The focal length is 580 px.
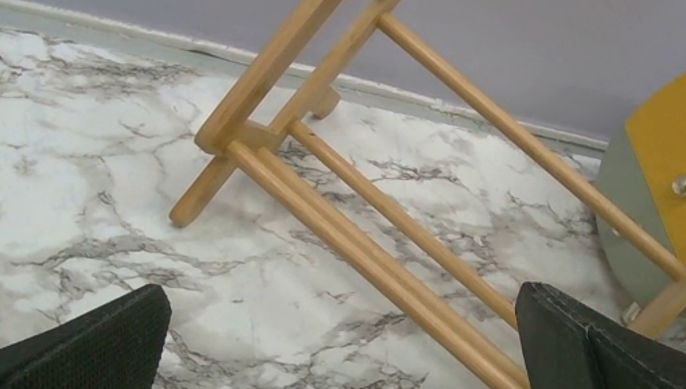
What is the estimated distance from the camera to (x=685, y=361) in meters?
0.09

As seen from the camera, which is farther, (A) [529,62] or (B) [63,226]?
(A) [529,62]

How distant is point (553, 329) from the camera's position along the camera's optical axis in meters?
0.12

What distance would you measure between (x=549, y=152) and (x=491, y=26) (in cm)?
17.0

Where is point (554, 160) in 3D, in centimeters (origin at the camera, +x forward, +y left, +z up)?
(47.7, -17.6, 2.8)

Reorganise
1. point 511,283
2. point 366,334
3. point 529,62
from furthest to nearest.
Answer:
point 529,62 → point 511,283 → point 366,334

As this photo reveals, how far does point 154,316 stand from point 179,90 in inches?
16.90

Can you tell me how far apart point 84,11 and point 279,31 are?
0.26 meters

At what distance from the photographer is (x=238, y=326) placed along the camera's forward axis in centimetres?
43.9

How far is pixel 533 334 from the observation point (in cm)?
13.4

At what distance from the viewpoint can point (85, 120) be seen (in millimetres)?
488

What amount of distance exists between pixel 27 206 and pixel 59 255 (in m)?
0.04

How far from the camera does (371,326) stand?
0.48 meters

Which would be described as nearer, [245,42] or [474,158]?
[245,42]

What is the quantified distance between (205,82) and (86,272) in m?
0.21

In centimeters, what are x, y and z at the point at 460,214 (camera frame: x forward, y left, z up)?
(58.1, -11.9, -2.1)

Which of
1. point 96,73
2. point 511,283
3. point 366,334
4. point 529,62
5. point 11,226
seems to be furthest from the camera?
point 529,62

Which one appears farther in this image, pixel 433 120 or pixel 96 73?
pixel 433 120

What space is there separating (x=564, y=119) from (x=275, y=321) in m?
0.46

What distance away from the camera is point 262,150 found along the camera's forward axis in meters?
0.47

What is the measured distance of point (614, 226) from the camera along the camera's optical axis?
18.60 inches

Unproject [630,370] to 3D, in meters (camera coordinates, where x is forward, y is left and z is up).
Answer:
(0.086, -0.044, -0.027)

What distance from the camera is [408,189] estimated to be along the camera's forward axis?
57.5 centimetres
